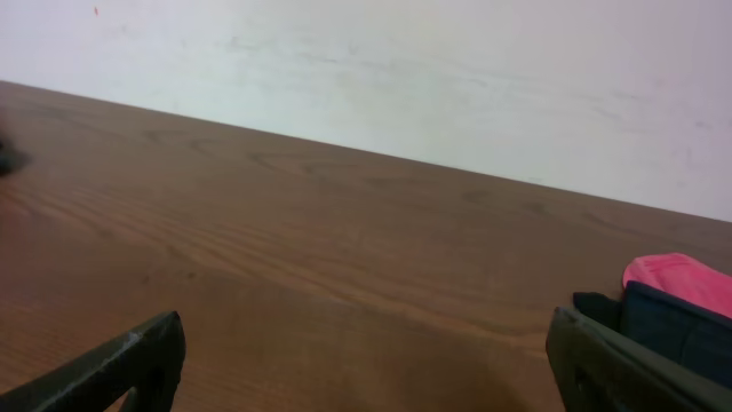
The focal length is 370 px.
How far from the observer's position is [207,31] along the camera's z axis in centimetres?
61.7

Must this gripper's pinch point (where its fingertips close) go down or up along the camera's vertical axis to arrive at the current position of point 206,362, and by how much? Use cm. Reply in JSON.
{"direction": "down", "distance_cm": 8.0}

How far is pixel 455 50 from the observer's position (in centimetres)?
53.1

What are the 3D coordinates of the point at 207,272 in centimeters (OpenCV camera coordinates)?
(-14.6, 6.5, 34.9)

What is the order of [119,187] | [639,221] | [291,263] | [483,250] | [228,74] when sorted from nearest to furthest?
[291,263] < [483,250] < [119,187] < [639,221] < [228,74]

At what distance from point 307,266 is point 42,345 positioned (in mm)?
209

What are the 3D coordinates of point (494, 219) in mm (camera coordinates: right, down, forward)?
(172, 19, 483)

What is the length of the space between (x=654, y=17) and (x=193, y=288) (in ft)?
2.005

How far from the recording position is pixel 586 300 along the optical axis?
353 mm

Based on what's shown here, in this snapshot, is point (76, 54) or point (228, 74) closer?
point (228, 74)

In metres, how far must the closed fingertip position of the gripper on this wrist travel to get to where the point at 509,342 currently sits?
0.262

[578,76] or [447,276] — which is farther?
[578,76]

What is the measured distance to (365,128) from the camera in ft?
2.032

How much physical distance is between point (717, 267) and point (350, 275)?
17.37 inches

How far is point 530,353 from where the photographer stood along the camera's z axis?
11.95 inches

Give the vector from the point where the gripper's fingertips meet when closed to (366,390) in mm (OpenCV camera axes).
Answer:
(3, 97, 167)

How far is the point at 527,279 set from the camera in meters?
0.385

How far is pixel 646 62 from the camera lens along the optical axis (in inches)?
18.77

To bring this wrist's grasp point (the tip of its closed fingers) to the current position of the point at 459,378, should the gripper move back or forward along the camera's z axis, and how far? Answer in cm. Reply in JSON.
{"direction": "forward", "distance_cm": 18.2}

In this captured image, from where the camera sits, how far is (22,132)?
1.892 ft

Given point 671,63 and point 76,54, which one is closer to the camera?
point 671,63

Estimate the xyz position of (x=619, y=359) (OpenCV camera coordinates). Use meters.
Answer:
(0.049, 0.030, 0.070)

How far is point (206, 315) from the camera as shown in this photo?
0.306m

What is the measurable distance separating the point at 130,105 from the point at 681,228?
954 mm

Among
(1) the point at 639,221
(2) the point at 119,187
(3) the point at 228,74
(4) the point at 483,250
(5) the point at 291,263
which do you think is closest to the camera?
(5) the point at 291,263

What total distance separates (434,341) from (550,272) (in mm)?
177

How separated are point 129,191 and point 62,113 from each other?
0.351m
